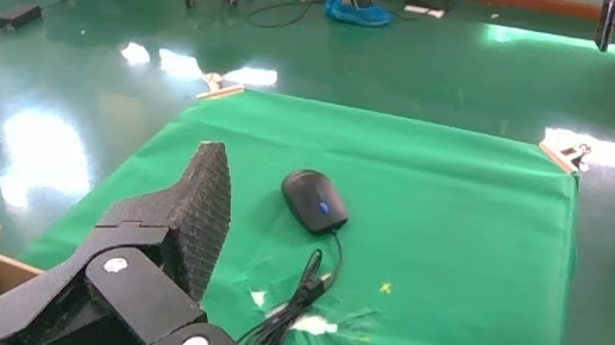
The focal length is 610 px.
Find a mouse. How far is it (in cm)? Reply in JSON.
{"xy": [313, 200], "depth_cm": 70.9}
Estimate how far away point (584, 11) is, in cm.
314.6
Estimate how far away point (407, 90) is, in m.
2.511
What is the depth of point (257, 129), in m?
0.866
